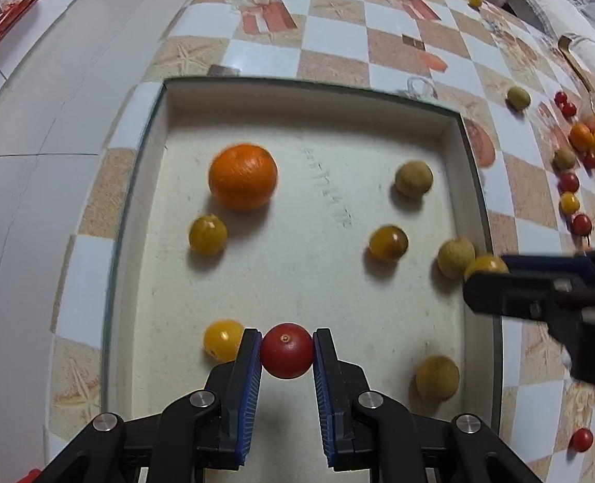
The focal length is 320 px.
Determine whether the surface at (x=512, y=416) is located at a distance greater than 40 cm from the camera. Answer yes or no. Answer: No
Can you estimate how far the surface at (x=536, y=157) is from the surface at (x=406, y=310)? Round it. Answer: 22 cm
how far between the surface at (x=512, y=416) and the surface at (x=66, y=181)
Round it. Answer: 109 cm
Which object has the greater depth, the surface at (x=406, y=310) or the surface at (x=494, y=110)? Answer: The surface at (x=494, y=110)
Please determine how far apart the surface at (x=494, y=110) and the surface at (x=369, y=34) are. Round it. Answer: 15 cm
nearer the camera? the surface at (x=369, y=34) or the surface at (x=66, y=181) Answer: The surface at (x=369, y=34)
Find the distance between the surface at (x=295, y=245) and the camera. Round it. Answer: 18 cm
